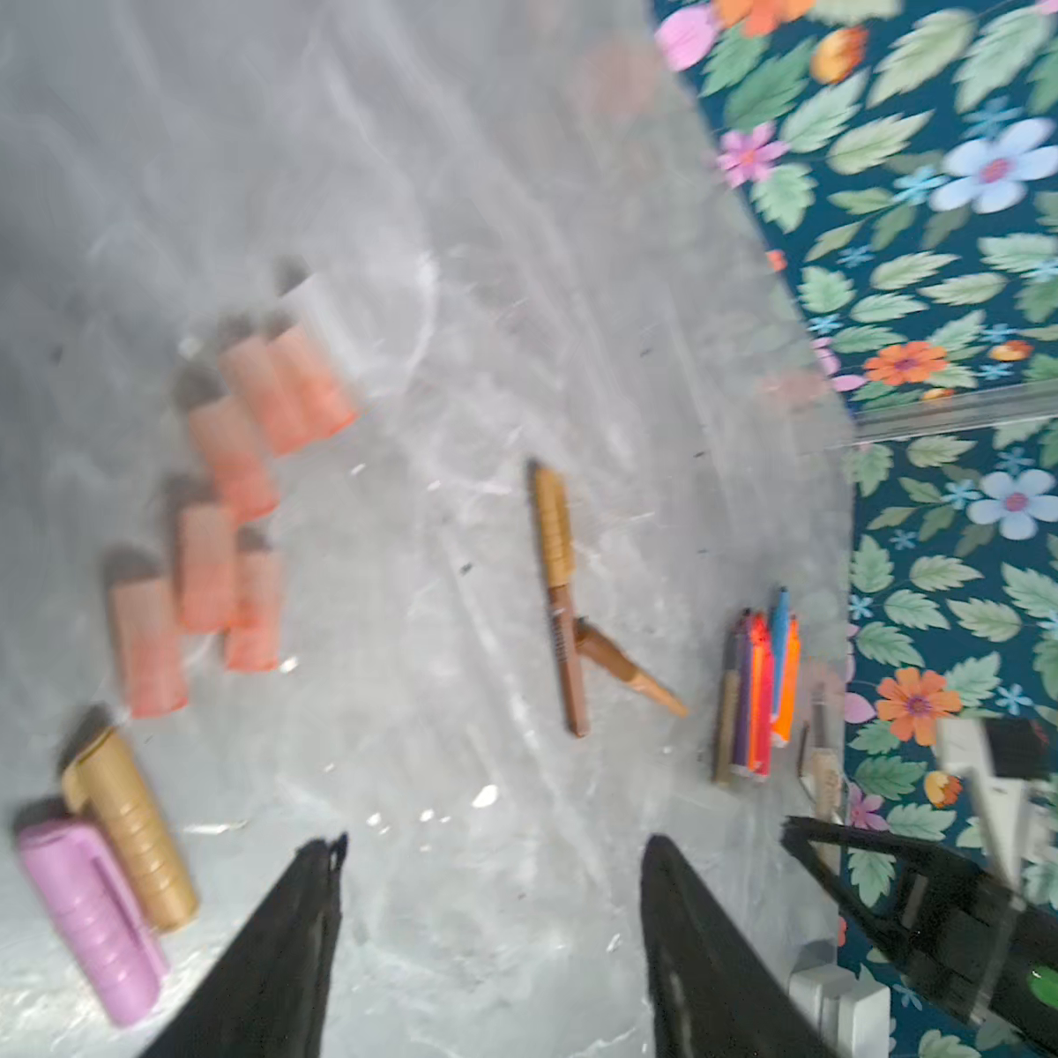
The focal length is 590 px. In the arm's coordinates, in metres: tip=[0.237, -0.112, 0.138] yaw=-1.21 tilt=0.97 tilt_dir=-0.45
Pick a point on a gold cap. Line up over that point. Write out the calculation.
Gold cap: at (133, 843)
Where the gripper would land: (177, 758)
Offset right in the image ≈ -0.013 m
Offset up in the image ≈ -0.018 m
Image right, in the arm's axes = (cos(yaw), sin(yaw)) = (cos(-1.21), sin(-1.21)) = (0.353, -0.936)
Image up, in the arm's axes = (-sin(yaw), cos(yaw)) = (0.936, 0.353)
Move = offset right × image right + offset up × image up = -0.013 × (0.353, -0.936) + (-0.018) × (0.936, 0.353) = (-0.021, 0.006) m
Target = tip + move = (0.237, -0.112) + (-0.021, 0.006) = (0.216, -0.106) m
Distance to move = √((-0.021)² + 0.006²) = 0.022 m
Lined up already (within 0.02 m)? 0.022 ≥ 0.02, so no
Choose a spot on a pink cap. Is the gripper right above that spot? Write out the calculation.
Pink cap: at (93, 915)
Where the gripper would land: (177, 758)
Offset right in the image ≈ -0.022 m
Offset up in the image ≈ -0.032 m
Image right, in the arm's axes = (cos(yaw), sin(yaw)) = (cos(-1.21), sin(-1.21)) = (0.353, -0.936)
Image up, in the arm's axes = (-sin(yaw), cos(yaw)) = (0.936, 0.353)
Move = offset right × image right + offset up × image up = -0.022 × (0.353, -0.936) + (-0.032) × (0.936, 0.353) = (-0.038, 0.009) m
Target = tip + move = (0.237, -0.112) + (-0.038, 0.009) = (0.199, -0.103) m
Distance to move = √((-0.038)² + 0.009²) = 0.039 m
Lined up (within 0.02 m)? 0.039 ≥ 0.02, so no
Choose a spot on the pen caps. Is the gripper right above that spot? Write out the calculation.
Pen caps: at (221, 512)
Where the gripper would land: (177, 758)
Offset right in the image ≈ 0.003 m
Offset up in the image ≈ 0.070 m
Image right, in the arm's axes = (cos(yaw), sin(yaw)) = (cos(-1.21), sin(-1.21)) = (0.353, -0.936)
Image up, in the arm's axes = (-sin(yaw), cos(yaw)) = (0.936, 0.353)
Move = offset right × image right + offset up × image up = 0.003 × (0.353, -0.936) + 0.070 × (0.936, 0.353) = (0.067, 0.022) m
Target = tip + move = (0.237, -0.112) + (0.067, 0.022) = (0.304, -0.090) m
Distance to move = √(0.067² + 0.022²) = 0.071 m
Lined up (within 0.02 m)? 0.071 ≥ 0.02, so no
